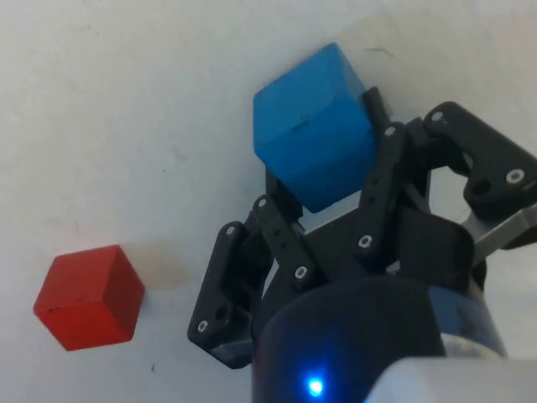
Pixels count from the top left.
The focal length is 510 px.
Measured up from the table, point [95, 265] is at 1.8 centimeters.
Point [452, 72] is 0.0 centimeters above the table.
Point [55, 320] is 5.0 centimeters above the table.
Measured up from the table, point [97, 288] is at 4.0 centimeters.
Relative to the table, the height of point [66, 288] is 3.5 centimeters.
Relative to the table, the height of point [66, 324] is 5.0 centimeters.
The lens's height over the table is 26.3 centimeters.
